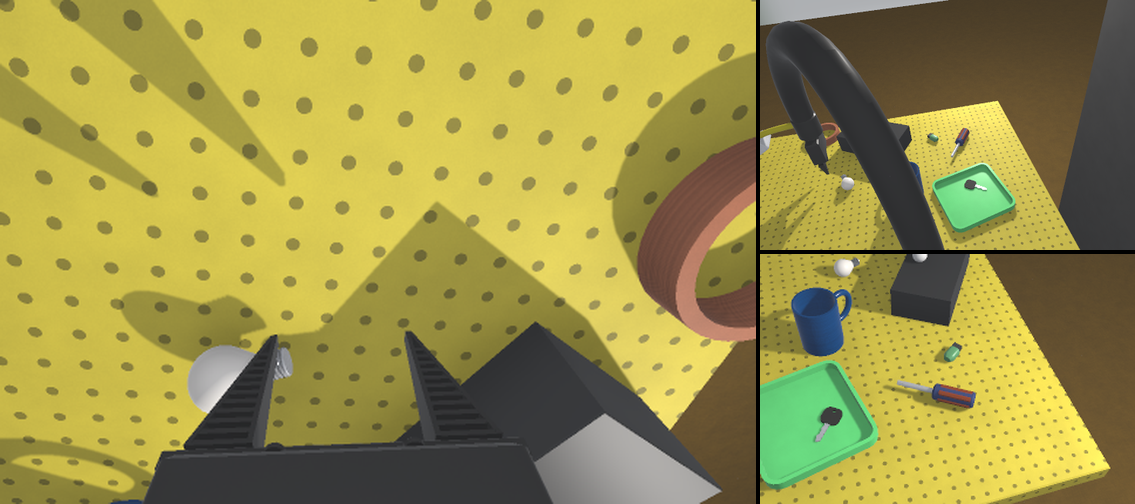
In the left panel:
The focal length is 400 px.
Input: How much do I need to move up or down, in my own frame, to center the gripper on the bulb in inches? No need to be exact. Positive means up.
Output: -1
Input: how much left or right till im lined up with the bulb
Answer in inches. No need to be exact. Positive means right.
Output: -2
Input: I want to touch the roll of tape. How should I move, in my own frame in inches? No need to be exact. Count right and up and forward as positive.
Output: 6, 1, 1
